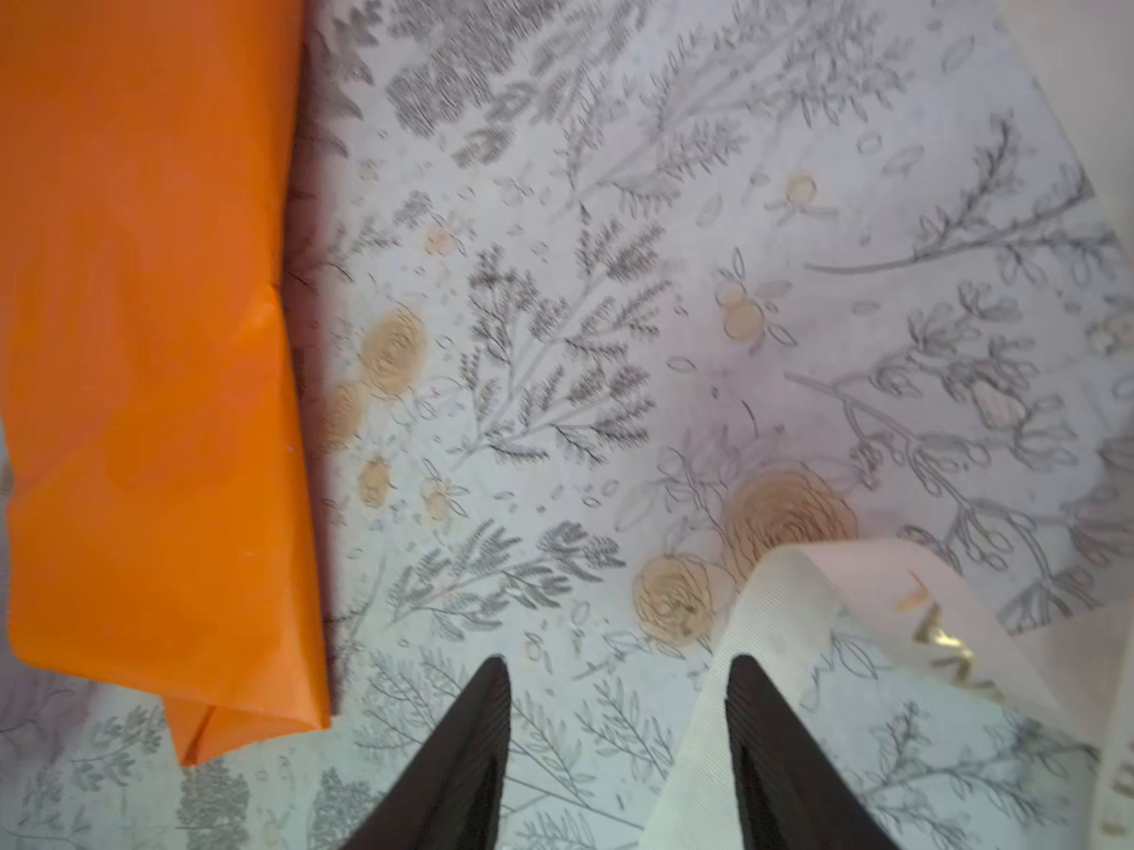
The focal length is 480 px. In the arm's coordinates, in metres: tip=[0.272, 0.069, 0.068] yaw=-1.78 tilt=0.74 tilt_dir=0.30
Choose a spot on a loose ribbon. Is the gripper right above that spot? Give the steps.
Loose ribbon: pixel (777, 588)
Going straight down, the gripper lands at: (694, 613)
Offset right in the picture ≈ 0.026 m
Offset up in the picture ≈ 0.009 m
Picture right, in the arm's axes = (cos(yaw), sin(yaw)) = (cos(-1.78), sin(-1.78)) = (-0.208, -0.978)
Picture up, in the arm's axes = (-sin(yaw), cos(yaw)) = (0.978, -0.208)
Move = offset right * picture right + offset up * picture up = 0.026 * (-0.208, -0.978) + 0.009 * (0.978, -0.208) = (0.003, -0.027) m
Goal = tip + move = (0.272, 0.069) + (0.003, -0.027) = (0.275, 0.042) m
Distance to move = sqrt(0.003^2 + (-0.027)^2) = 0.027 m
Lined up (within 0.02 m)? 0.027 >= 0.02, so no
